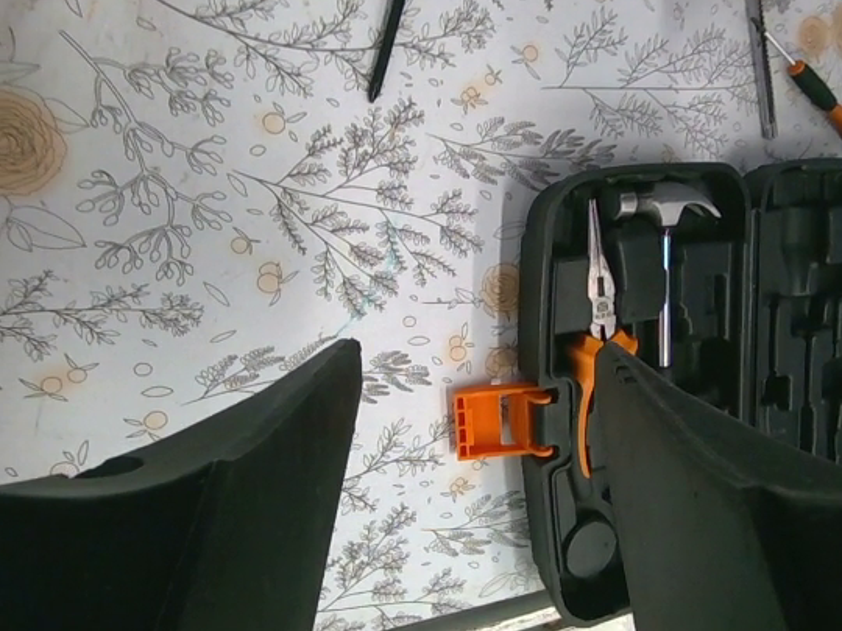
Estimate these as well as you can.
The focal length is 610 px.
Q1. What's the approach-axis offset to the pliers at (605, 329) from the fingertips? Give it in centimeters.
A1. 10.5 cm

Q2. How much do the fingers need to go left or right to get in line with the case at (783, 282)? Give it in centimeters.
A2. 19.7 cm right

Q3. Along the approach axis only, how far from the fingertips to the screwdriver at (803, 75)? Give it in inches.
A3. 10.7 in

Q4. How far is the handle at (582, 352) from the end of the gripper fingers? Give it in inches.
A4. 7.0 in

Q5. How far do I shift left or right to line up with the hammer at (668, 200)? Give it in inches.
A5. 4.0 in right

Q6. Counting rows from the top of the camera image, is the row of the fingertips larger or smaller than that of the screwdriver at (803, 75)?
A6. larger

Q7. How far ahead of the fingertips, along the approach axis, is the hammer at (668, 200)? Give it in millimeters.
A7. 163 mm

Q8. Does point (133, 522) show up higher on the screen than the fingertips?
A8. no

